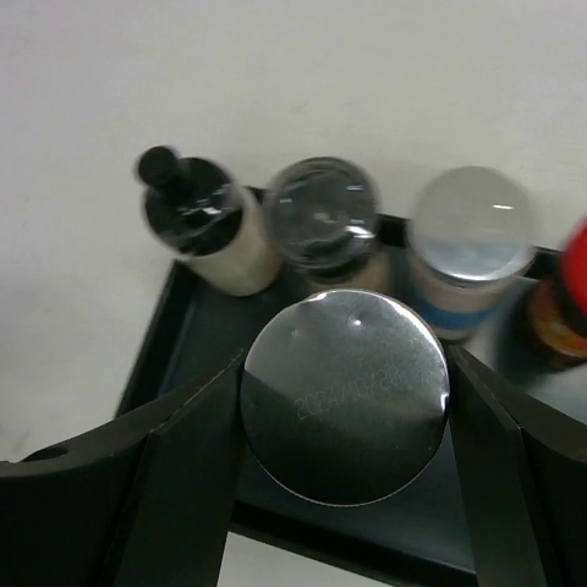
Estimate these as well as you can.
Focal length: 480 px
Input: Between the silver-lidded jar at pixel x=345, y=422 and the grey-lidded jar at pixel x=321, y=202, which is at greater depth?
Output: grey-lidded jar
Input: How far would I have to move to get from the silver-lidded jar at pixel x=345, y=422 to the grey-lidded jar at pixel x=321, y=202 in a straight line (millimeters)? Number only.
Output: 150
Input: Could a parallel gripper set to 90 millimetres close around the silver-lidded jar at pixel x=345, y=422? Reply YES or NO.
Output: YES
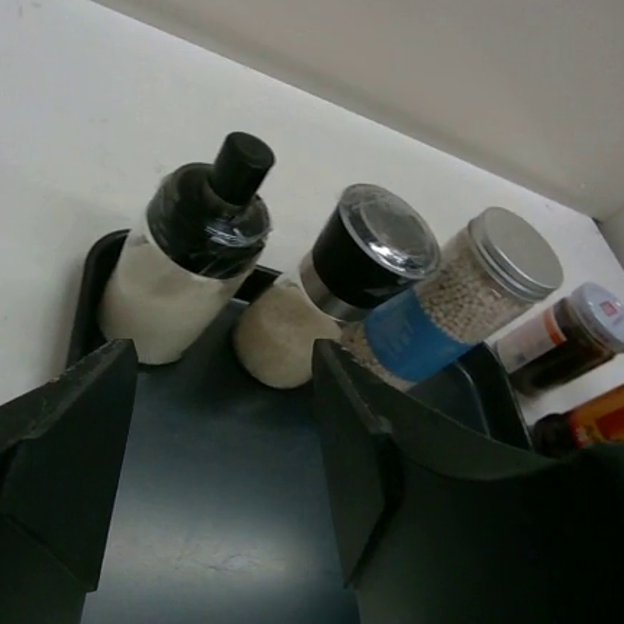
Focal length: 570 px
Input: Between the blue label at pixel x=413, y=349 and the glossy black cap at pixel x=245, y=158, which is at greater depth?
Output: blue label
Input: How far would I have to move to get from the glossy black cap at pixel x=245, y=158 to the blue label at pixel x=413, y=349 in a straight line (millimeters)? Number only.
Output: 172
Input: Could a parallel gripper set to 40 millimetres close around the glossy black cap at pixel x=245, y=158? Reply YES or NO.
Output: YES
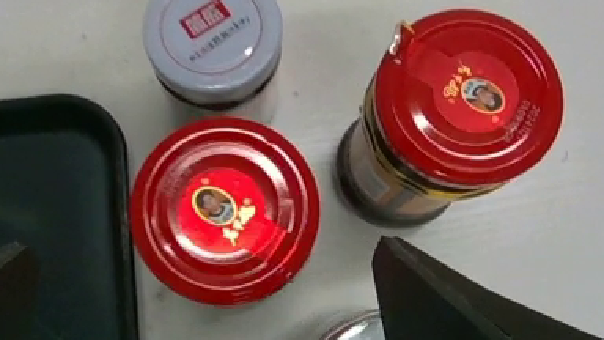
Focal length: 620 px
Input: Between the red-lidded jar at pixel x=225, y=192 and the tray at pixel x=40, y=162, which is at greater depth?
Output: tray
Input: How far would I have to move to get from the tray at pixel x=40, y=162 to the red-lidded jar at pixel x=225, y=192 in a straight line (millimeters)? Number only.
Output: 180
Input: Could a parallel gripper set to 27 millimetres close around the red-lidded jar at pixel x=225, y=192? Reply YES or NO.
Output: NO
